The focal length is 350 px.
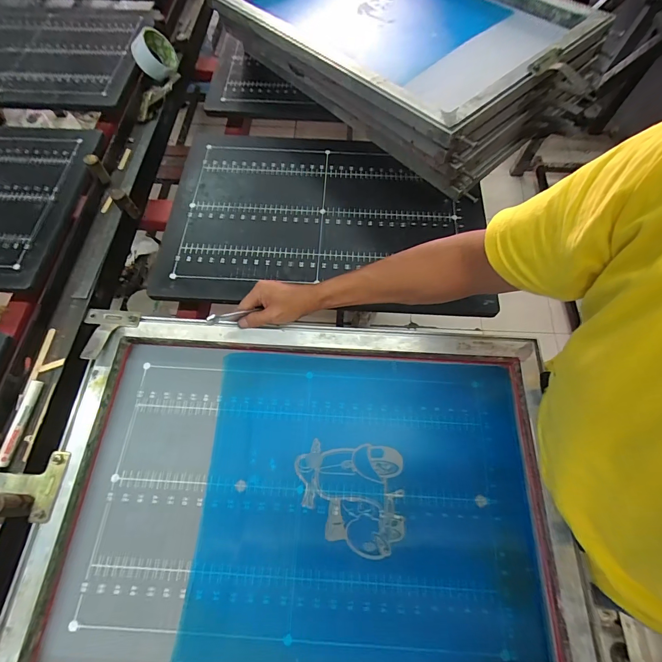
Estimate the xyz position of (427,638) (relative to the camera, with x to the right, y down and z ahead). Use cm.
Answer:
(11.2, 35.8, 40.5)

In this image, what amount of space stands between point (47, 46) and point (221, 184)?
2.438 ft

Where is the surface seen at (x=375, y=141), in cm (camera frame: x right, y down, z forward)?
(9.4, -39.8, 73.3)

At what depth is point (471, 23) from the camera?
0.69 meters

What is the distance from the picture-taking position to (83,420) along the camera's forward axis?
1.574ft

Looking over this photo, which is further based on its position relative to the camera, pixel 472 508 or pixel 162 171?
pixel 162 171

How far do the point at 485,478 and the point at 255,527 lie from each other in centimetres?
31.5

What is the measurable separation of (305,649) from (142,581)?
0.21m

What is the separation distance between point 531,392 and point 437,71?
0.62 meters

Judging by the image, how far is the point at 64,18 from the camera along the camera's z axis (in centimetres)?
99.5

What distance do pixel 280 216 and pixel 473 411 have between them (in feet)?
1.59

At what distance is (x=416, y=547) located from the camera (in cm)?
44.1

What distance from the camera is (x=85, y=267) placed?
615 millimetres

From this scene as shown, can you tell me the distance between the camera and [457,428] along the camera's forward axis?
502mm

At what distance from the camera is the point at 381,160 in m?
0.73

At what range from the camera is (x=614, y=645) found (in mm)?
1109

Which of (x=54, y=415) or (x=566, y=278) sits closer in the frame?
(x=566, y=278)

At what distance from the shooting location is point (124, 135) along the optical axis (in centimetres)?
75.2

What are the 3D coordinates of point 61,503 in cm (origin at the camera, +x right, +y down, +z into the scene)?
(-34.1, 21.8, 44.0)

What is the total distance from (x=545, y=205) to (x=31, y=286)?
0.77m

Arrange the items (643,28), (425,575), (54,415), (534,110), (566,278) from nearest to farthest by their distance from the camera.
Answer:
(566,278) < (425,575) < (54,415) < (534,110) < (643,28)

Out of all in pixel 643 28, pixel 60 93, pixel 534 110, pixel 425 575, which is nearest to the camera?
pixel 425 575

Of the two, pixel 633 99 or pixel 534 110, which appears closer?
pixel 534 110
